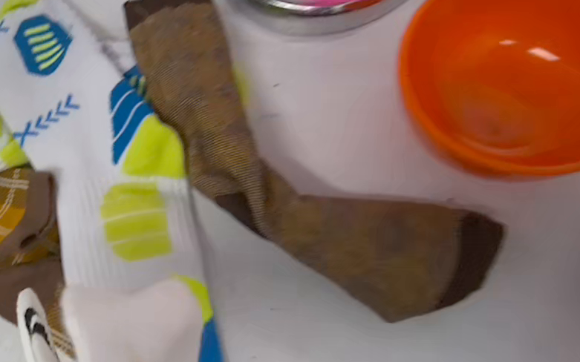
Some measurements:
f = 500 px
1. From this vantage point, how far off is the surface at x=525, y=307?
321 mm.
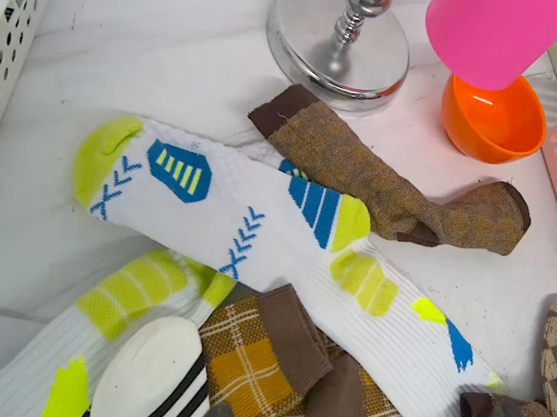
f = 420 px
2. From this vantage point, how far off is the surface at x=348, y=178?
325 mm.
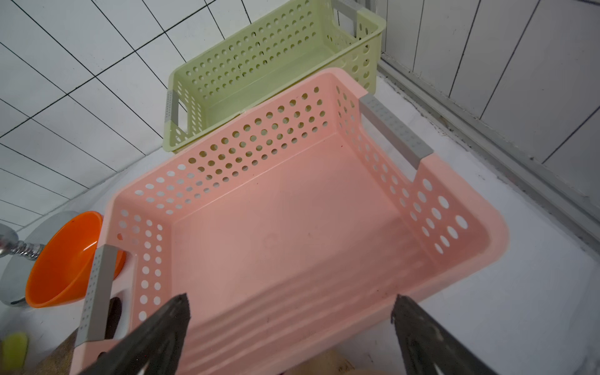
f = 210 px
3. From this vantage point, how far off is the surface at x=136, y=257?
230 mm.
